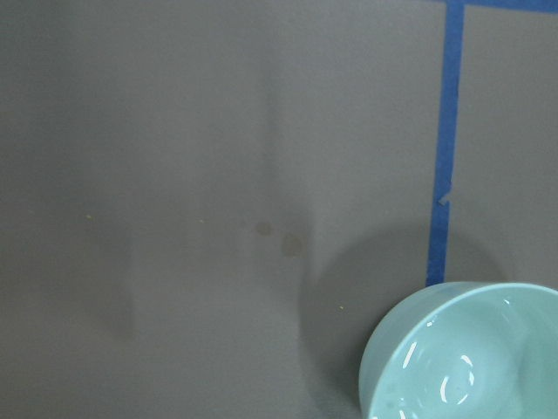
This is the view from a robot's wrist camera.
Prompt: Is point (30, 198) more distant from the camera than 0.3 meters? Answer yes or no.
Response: No

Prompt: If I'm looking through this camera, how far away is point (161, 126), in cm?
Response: 18.8 centimeters

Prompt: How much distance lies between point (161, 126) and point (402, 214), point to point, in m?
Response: 0.125 meters

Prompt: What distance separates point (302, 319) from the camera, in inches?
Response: 8.0 inches

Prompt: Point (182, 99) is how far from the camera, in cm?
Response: 18.8 centimeters

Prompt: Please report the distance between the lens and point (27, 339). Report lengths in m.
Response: 0.189 meters

